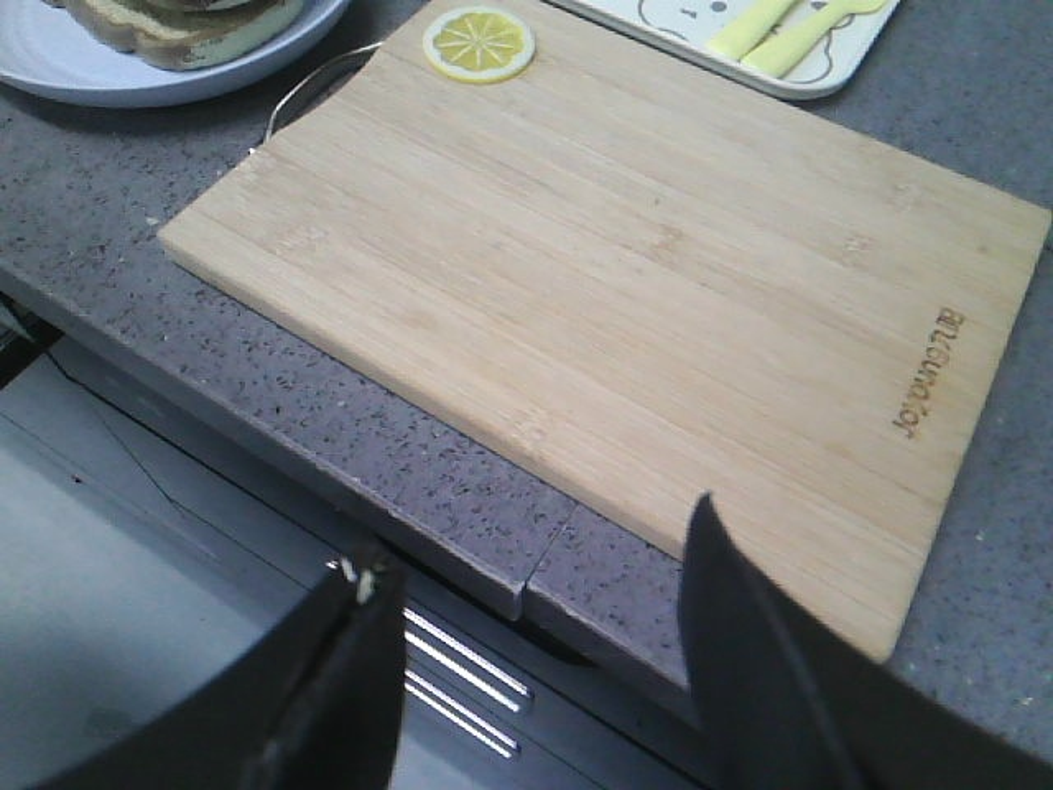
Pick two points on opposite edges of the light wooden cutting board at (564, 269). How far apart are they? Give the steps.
Real size ~ 32.7 cm
Edges: (266, 146), (970, 437)
Size in the image = sqrt((970 - 266)**2 + (437 - 146)**2) = 762 px
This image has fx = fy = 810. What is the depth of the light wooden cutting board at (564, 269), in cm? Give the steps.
Distance from the camera = focal length * real size / size in the image = 810 * 32.7 / 762 = 34.8 cm
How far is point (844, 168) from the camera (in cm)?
38.7
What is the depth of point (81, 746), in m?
1.01
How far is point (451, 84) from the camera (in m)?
0.41
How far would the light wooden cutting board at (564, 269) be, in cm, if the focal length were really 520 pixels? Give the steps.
Distance from the camera = focal length * real size / size in the image = 520 * 32.7 / 762 = 22.3 cm
